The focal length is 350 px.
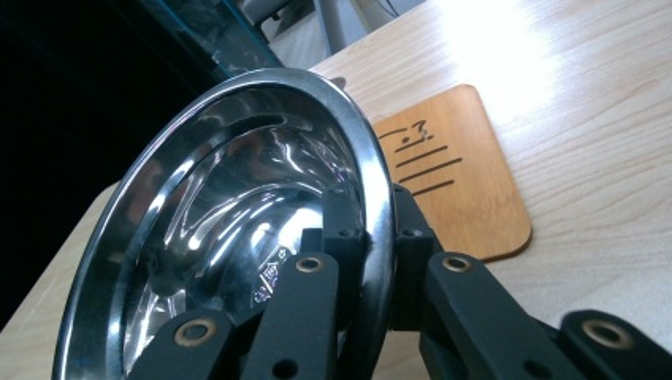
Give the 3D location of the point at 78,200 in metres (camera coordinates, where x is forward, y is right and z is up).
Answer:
(1.192, -0.894, -0.033)

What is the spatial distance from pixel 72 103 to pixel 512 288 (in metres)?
1.509

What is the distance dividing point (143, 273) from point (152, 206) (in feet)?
0.116

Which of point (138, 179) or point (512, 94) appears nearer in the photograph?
point (138, 179)

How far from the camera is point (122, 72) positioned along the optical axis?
49.18 inches

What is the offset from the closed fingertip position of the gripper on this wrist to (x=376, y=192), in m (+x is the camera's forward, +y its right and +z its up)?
(-0.025, 0.002, 0.008)

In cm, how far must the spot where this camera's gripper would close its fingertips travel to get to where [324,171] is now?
5.4

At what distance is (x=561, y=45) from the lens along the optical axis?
0.223 m

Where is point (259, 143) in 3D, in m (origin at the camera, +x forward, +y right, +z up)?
(0.179, -0.039, 0.025)

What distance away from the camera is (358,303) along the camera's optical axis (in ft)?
0.254

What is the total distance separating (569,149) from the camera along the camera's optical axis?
0.575 feet

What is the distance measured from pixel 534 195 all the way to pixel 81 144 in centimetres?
151.3

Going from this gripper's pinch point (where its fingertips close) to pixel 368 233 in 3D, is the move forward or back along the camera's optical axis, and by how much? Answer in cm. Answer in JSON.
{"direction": "back", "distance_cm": 3.0}

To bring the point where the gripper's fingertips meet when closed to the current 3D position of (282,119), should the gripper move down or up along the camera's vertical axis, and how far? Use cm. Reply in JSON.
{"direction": "up", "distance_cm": 4.3}

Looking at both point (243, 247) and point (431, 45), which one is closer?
point (243, 247)

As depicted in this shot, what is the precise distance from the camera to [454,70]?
0.271 metres

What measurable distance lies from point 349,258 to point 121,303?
0.150 meters

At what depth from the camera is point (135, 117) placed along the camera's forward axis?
133.9cm

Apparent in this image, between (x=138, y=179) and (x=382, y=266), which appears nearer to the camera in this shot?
(x=382, y=266)

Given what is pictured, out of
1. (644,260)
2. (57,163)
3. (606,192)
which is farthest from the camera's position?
(57,163)

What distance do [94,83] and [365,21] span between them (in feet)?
3.560

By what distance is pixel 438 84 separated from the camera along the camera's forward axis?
10.65 inches

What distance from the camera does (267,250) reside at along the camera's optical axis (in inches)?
6.65

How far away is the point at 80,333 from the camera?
154 millimetres

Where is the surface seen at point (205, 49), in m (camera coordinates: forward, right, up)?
(1.407, -0.531, 0.581)

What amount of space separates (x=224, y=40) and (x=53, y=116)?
826mm

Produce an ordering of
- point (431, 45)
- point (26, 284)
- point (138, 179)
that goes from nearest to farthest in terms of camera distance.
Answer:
point (138, 179) < point (431, 45) < point (26, 284)
